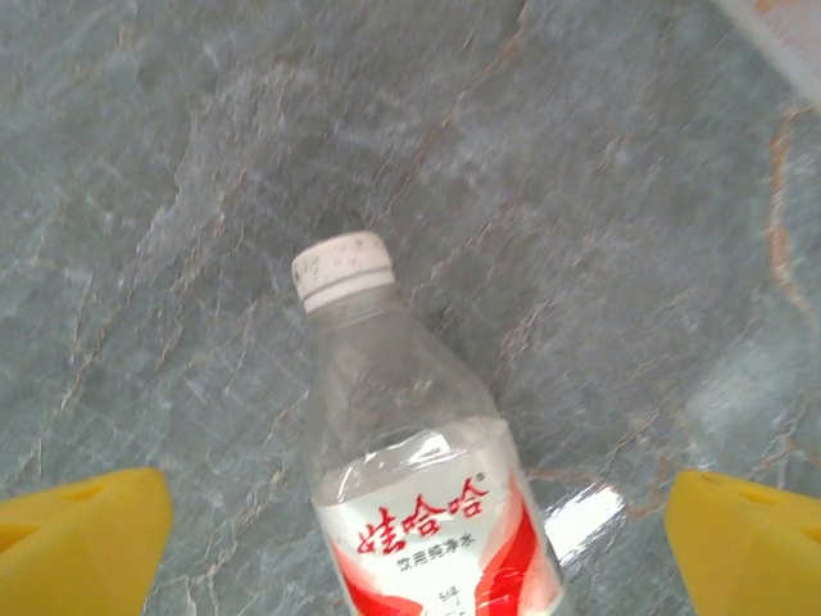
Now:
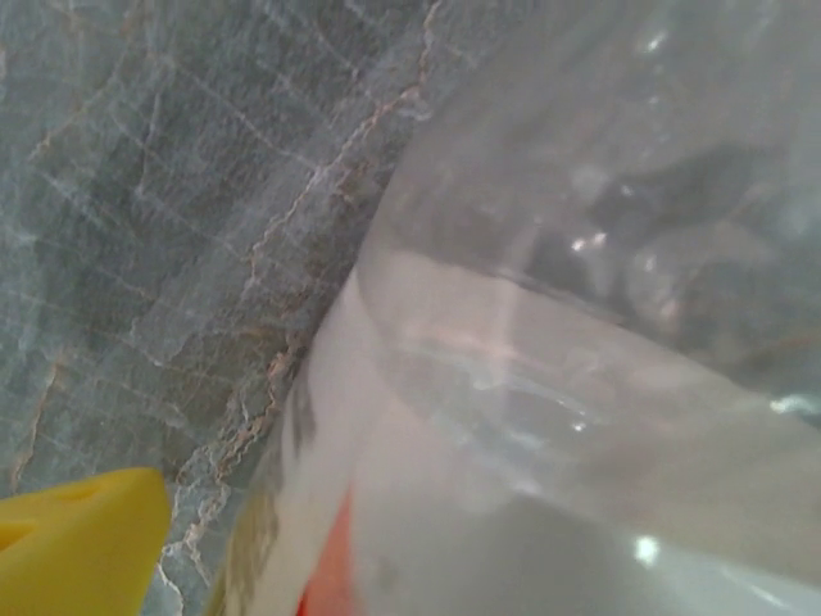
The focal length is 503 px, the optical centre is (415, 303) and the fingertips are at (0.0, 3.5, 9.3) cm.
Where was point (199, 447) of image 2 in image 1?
[226, 518]
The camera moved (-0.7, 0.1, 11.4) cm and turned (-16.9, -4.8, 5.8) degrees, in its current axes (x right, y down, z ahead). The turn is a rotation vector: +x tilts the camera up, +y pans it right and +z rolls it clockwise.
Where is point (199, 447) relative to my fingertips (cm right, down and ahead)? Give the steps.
Match in image 1: (226, 518)
Lens distortion: small
Corrected for the turn = (226, 518) rotated by (16.9, 4.8, -5.8) degrees = (299, 369)
Disparity in x = 299 - 199 = 100 px
Pixels from centre = 299 - 415 = -116 px
Depth = (focal length * move right - pixels from centre * move ahead) / disparity = (503 * (-0.7) - (-116) * 11.4) / 100 = (-352.1 - (-1322.4)) / 100 = 970.3 / 100 = 9.7 cm
Right of the camera = (x - centre x) * depth / focal length = (199 - 415) * 9.7 / 503 = -4.2 cm
Down from the camera = (y - centre y) * depth / focal length = (447 - 303) * 9.7 / 503 = 2.8 cm
Offset = (right, down, depth) - fingertips = (-4.2, 2.8, 9.7) - (0.0, 3.5, 9.3) = (-4.2, -0.7, 0.4) cm
Between the fingers? maybe
